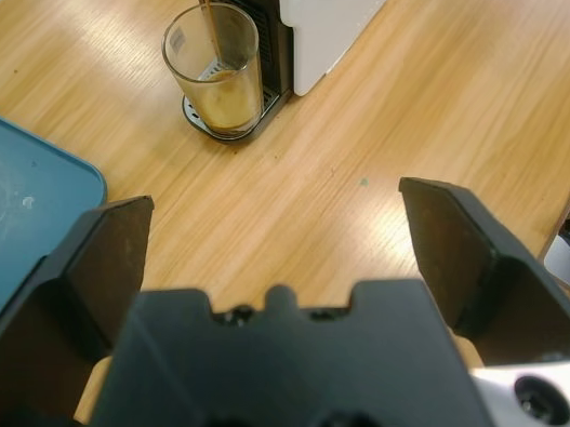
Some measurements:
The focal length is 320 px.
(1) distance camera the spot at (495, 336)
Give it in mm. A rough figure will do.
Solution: 79
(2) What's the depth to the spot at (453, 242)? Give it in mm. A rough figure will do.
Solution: 89
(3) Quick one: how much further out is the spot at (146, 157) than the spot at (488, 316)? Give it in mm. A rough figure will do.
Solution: 254
